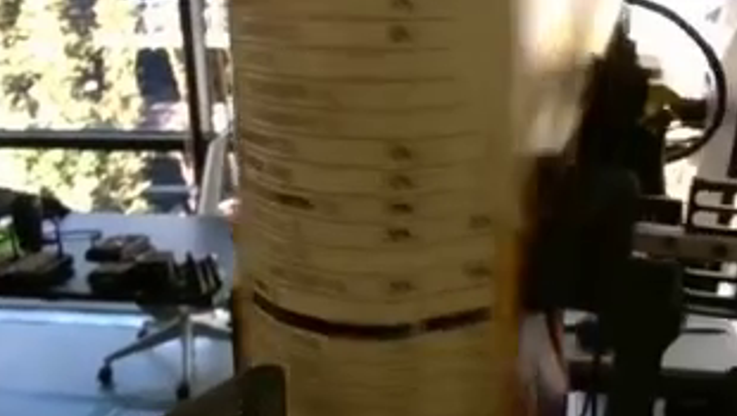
1. does point (x=36, y=93) exceed 30 ft in distance from the camera
no
2. Find the distance between point (x=198, y=343) and the camera. In feet, please. Reply in plain English.
The estimated depth of point (x=198, y=343) from the camera is 11.6 ft.
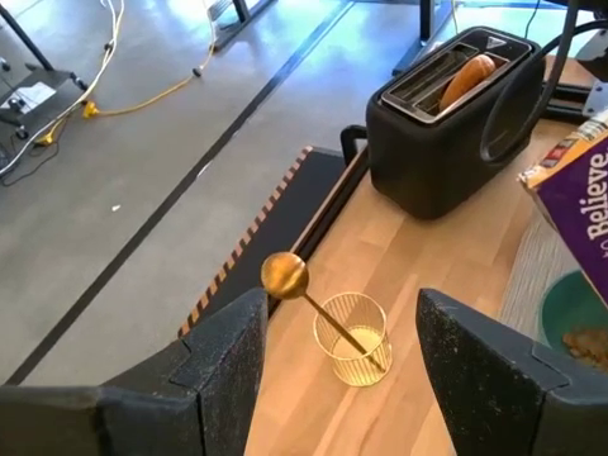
3. does point (x=447, y=250) exceed 4 ft in distance from the camera
no
4. Find the distance between point (x=522, y=313) and the camera. In feet, please. Reply in plain English.
The estimated depth of point (x=522, y=313) from the camera is 1.7 ft.
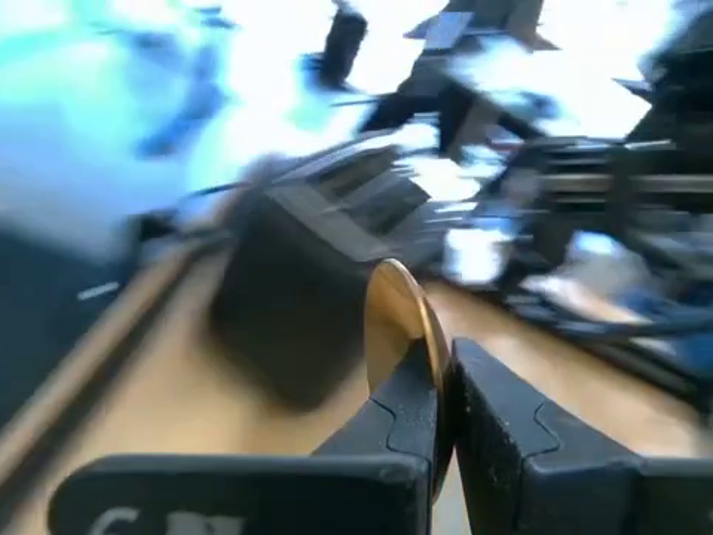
5. does point (x=421, y=251) exceed 0.5 ft in distance from the camera
yes
6. Find the distance between point (x=701, y=448) and the camera. In feet, please. Reply in plain English.
The estimated depth of point (x=701, y=448) from the camera is 2.1 ft.
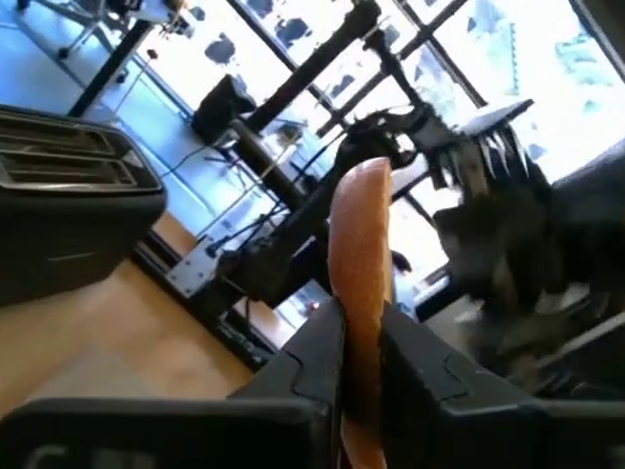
7. does point (x=418, y=34) exceed 22 ft in distance from the camera
no
8. Find the distance between point (x=608, y=128) and the camera. In feet, please. Reply in plain English.
The estimated depth of point (x=608, y=128) from the camera is 10.6 ft.
